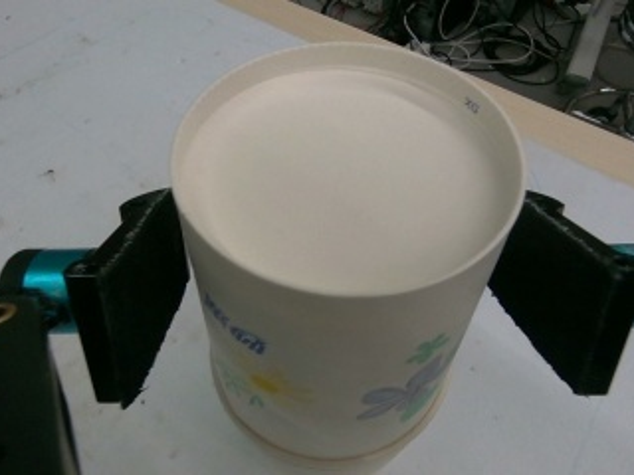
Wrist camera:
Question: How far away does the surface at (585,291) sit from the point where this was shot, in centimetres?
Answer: About 8.3 cm.

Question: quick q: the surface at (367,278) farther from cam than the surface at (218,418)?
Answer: No.

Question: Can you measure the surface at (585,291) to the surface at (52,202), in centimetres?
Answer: About 32.0 cm.

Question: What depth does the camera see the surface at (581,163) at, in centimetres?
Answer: About 31.8 cm.

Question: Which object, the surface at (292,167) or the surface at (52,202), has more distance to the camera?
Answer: The surface at (52,202).

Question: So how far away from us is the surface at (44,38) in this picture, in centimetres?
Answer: About 40.9 cm.

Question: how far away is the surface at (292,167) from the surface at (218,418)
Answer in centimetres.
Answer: About 17.3 cm.

